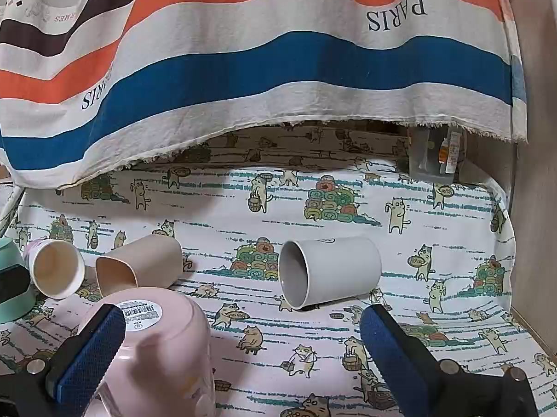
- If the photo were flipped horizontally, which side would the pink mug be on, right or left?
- Right.
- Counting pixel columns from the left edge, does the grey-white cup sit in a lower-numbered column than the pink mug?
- No.
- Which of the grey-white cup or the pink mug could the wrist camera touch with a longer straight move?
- The grey-white cup.
